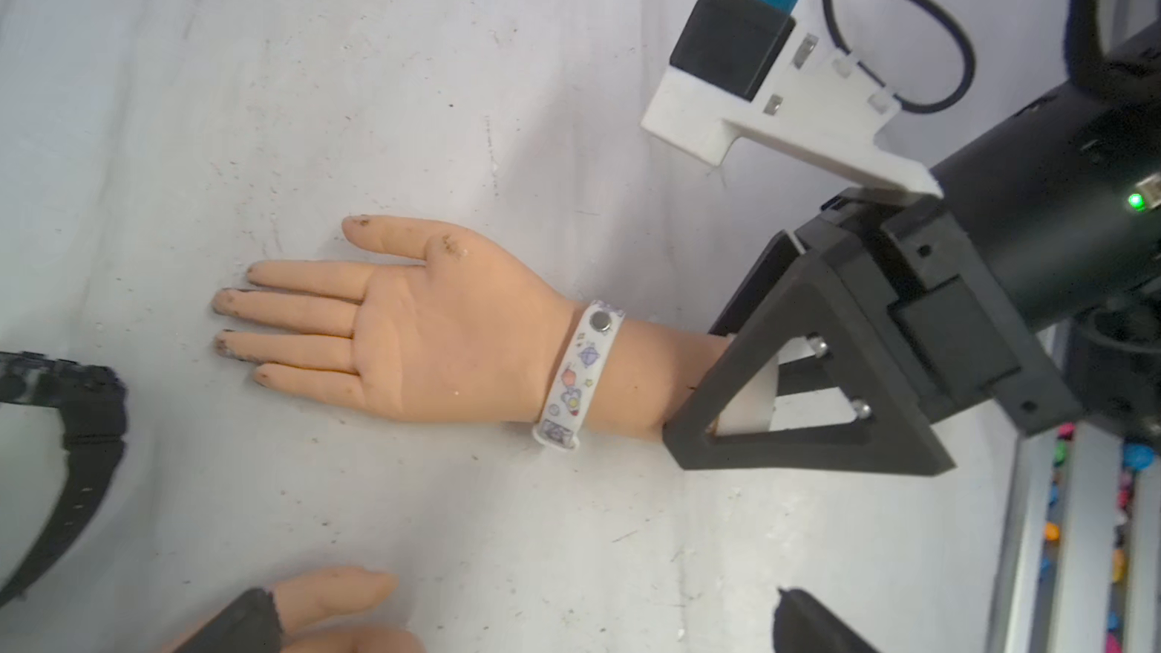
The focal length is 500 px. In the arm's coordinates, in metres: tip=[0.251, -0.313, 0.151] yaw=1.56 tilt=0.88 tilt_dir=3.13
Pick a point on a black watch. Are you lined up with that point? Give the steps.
Black watch: at (11, 378)
Where the gripper would land if it went straight down: (528, 592)
Offset right in the image ≈ -0.202 m
Offset up in the image ≈ 0.072 m
Image right, in the arm's axes = (cos(yaw), sin(yaw)) = (cos(1.56), sin(1.56)) = (0.011, 1.000)
Image up, in the arm's axes = (-sin(yaw), cos(yaw)) = (-1.000, 0.011)
Move = offset right × image right + offset up × image up = -0.202 × (0.011, 1.000) + 0.072 × (-1.000, 0.011) = (-0.074, -0.201) m
Goal = tip + move = (0.251, -0.313) + (-0.074, -0.201) = (0.177, -0.514) m
Distance to move = √((-0.074)² + (-0.201)²) = 0.214 m
Lined up (within 0.02 m)? 0.214 ≥ 0.02, so no
